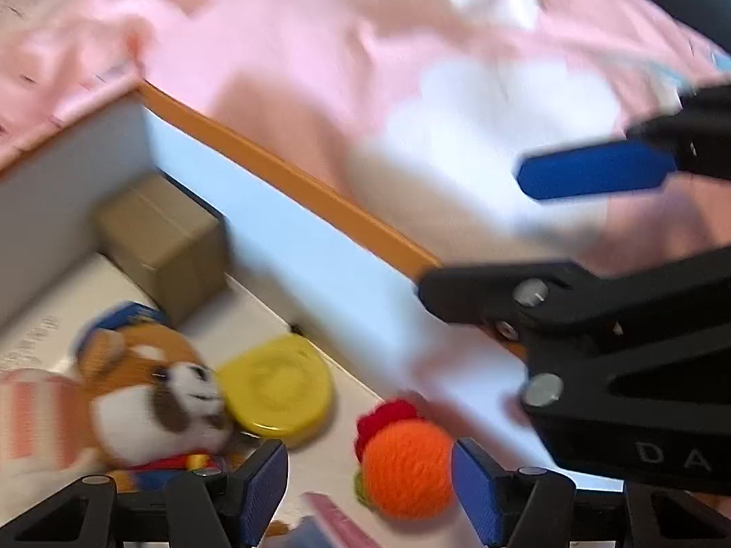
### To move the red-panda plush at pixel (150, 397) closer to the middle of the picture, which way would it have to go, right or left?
Right.

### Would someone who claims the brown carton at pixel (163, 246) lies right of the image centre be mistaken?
Yes.

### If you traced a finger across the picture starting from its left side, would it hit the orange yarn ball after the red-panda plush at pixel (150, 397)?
Yes.

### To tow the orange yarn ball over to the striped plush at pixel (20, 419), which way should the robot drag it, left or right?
Left.

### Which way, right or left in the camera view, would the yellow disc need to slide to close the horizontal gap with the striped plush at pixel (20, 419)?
Left.

